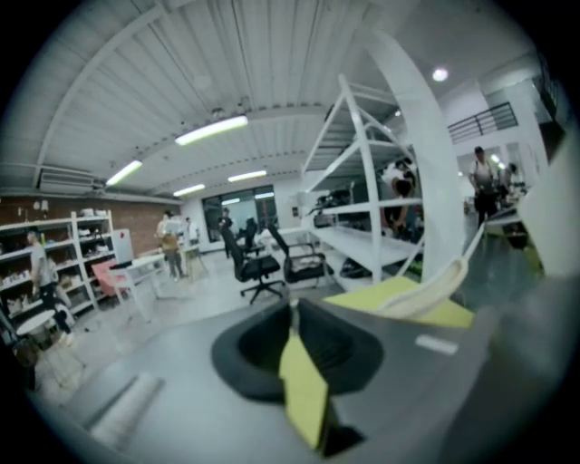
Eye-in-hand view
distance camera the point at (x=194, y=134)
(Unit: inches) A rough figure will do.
60 inches.
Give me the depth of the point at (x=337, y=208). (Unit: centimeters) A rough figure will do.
129 centimeters.
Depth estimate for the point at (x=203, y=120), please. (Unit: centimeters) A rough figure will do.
165 centimeters.
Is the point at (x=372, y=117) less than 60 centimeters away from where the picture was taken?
No.
